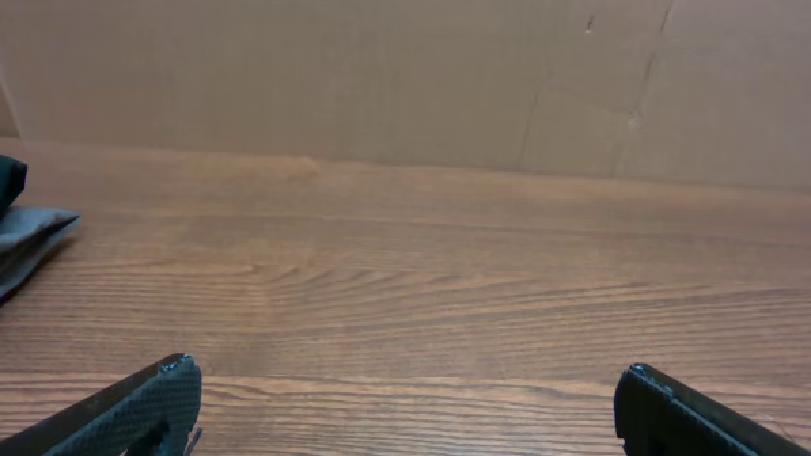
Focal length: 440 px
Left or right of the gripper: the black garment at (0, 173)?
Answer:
left
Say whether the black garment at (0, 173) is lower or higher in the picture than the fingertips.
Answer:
higher
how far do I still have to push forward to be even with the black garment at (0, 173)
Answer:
around 232 mm
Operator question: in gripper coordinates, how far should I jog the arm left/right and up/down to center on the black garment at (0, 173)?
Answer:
left by 301 mm, down by 35 mm
